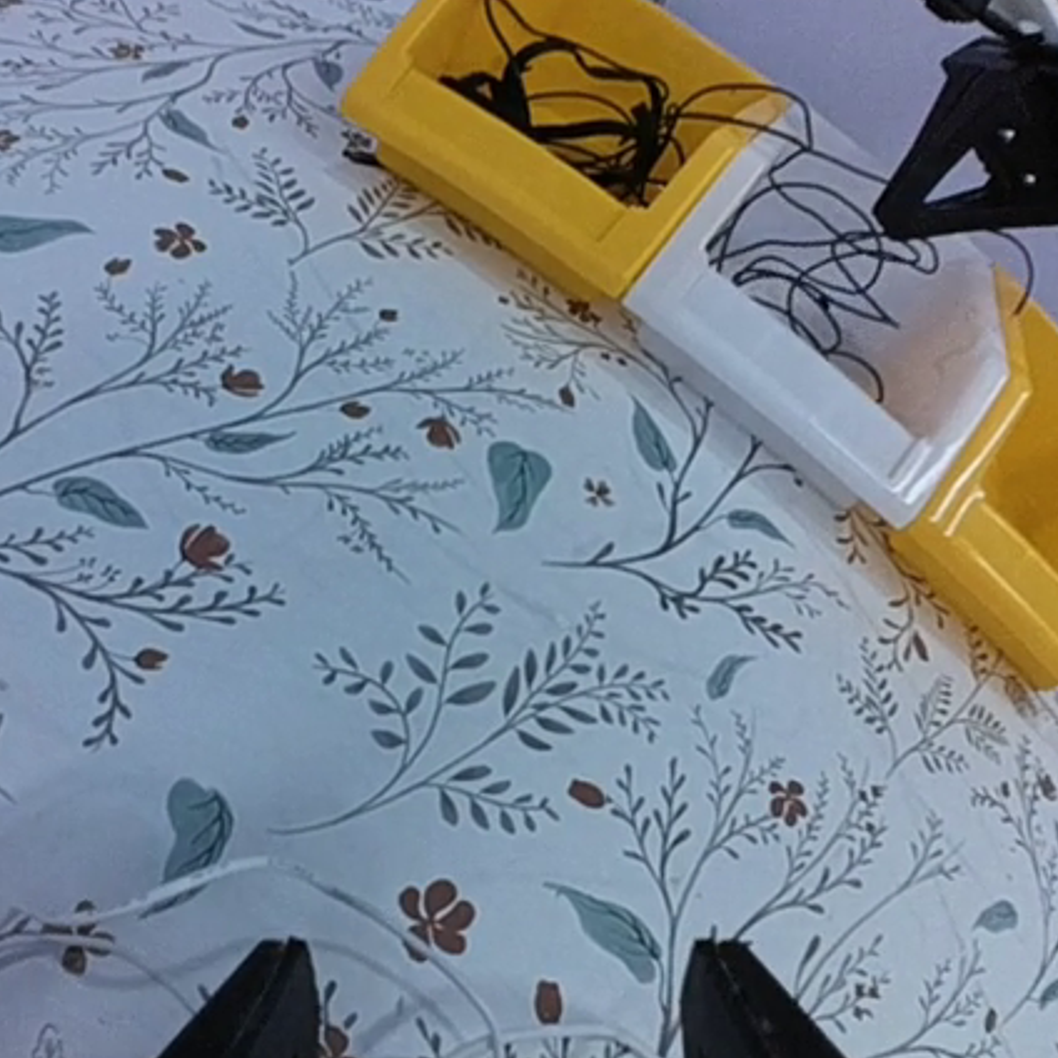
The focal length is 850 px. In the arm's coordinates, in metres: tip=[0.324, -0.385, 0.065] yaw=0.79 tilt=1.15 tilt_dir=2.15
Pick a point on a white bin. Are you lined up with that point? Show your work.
White bin: pixel (864, 447)
Where the gripper would land if it went straight down: (356, 1020)
Gap right in the image ≈ 0.140 m
Gap up in the image ≈ 0.167 m
Image right, in the arm's axes = (cos(yaw), sin(yaw)) = (cos(0.79), sin(0.79)) = (0.704, 0.710)
Image up, in the arm's axes = (-sin(yaw), cos(yaw)) = (-0.710, 0.704)
Move = gap right · image right + gap up · image up = 0.140 · (0.704, 0.710) + 0.167 · (-0.710, 0.704) = (-0.020, 0.217) m
New position = tip + move = (0.324, -0.385) + (-0.020, 0.217) = (0.304, -0.168) m
Length of the move = √((-0.020)² + 0.217²) = 0.218 m
Lined up (within 0.02 m)? 0.218 ≥ 0.02, so no
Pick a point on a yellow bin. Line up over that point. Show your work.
Yellow bin: pixel (1019, 567)
Where the gripper would land if it went straight down: (356, 1020)
Gap right in the image ≈ 0.207 m
Gap up in the image ≈ 0.138 m
Image right, in the arm's axes = (cos(yaw), sin(yaw)) = (cos(0.79), sin(0.79)) = (0.704, 0.710)
Image up, in the arm's axes = (-sin(yaw), cos(yaw)) = (-0.710, 0.704)
Move = gap right · image right + gap up · image up = 0.207 · (0.704, 0.710) + 0.138 · (-0.710, 0.704) = (0.048, 0.244) m
New position = tip + move = (0.324, -0.385) + (0.048, 0.244) = (0.372, -0.141) m
Length of the move = √(0.048² + 0.244²) = 0.249 m
Lined up before the move (within 0.02 m)? 0.249 ≥ 0.02, so no
